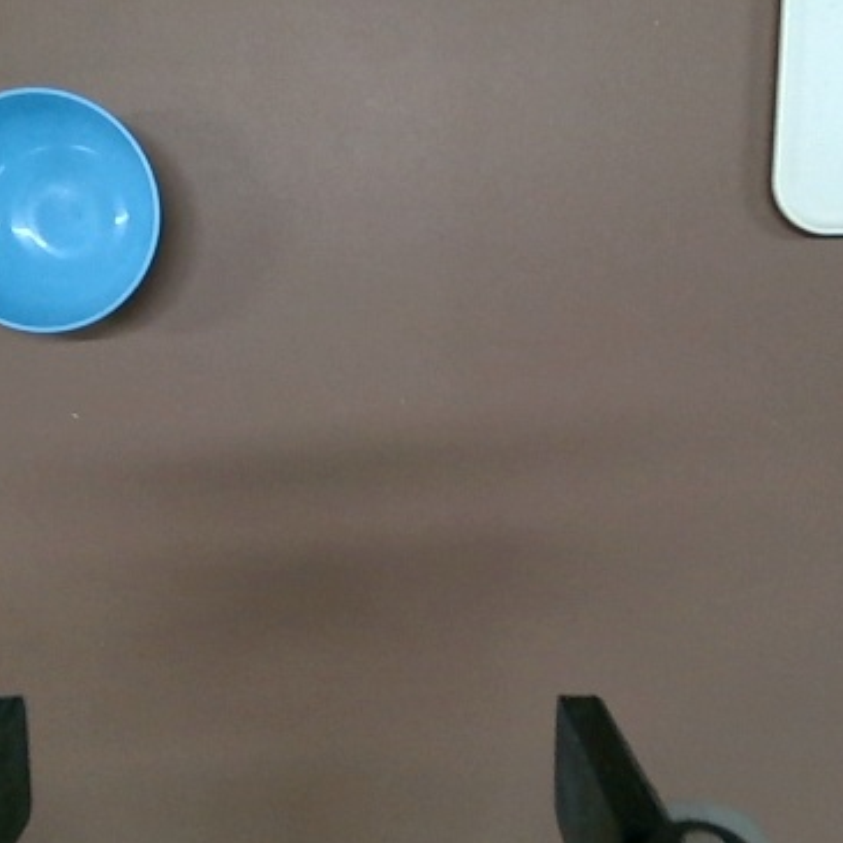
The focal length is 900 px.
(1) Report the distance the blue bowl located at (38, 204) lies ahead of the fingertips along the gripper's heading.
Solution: 0.378 meters.
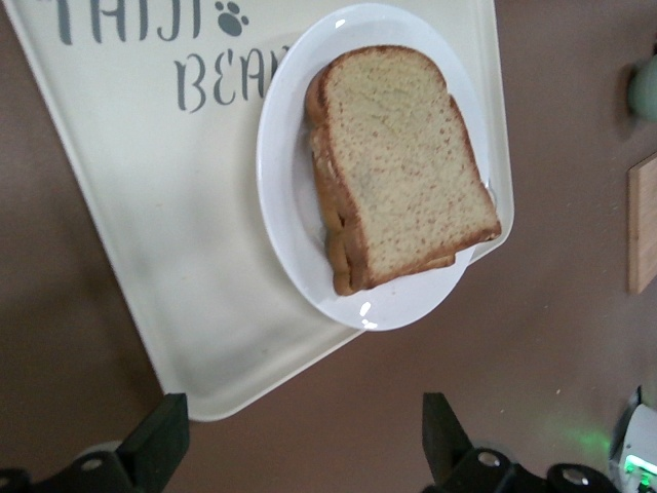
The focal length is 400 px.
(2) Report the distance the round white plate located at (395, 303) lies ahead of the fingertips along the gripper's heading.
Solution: 0.138 meters.
